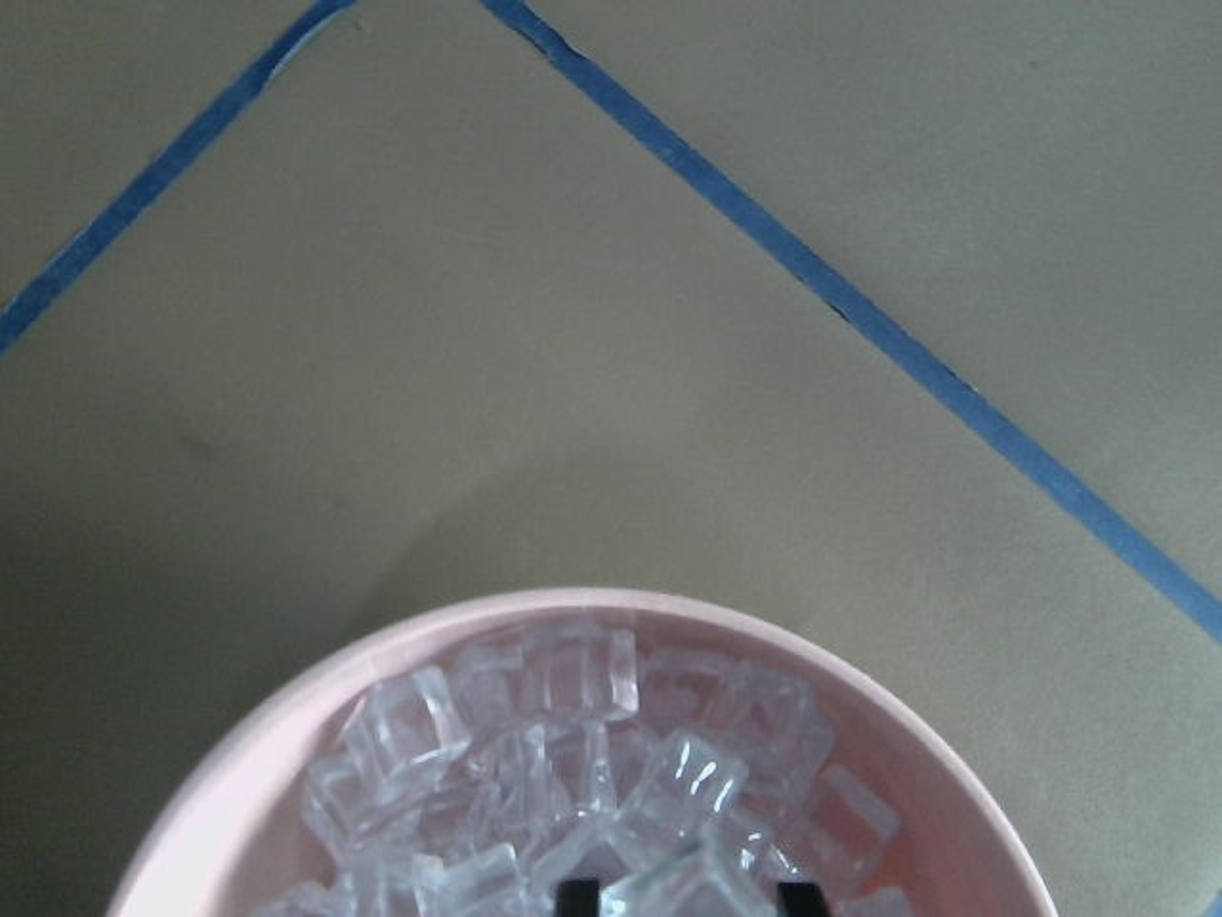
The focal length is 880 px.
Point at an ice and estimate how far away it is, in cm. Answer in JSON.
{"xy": [579, 677], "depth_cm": 21.5}
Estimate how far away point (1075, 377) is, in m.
0.287
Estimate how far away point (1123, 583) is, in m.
0.281
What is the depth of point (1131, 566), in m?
0.281
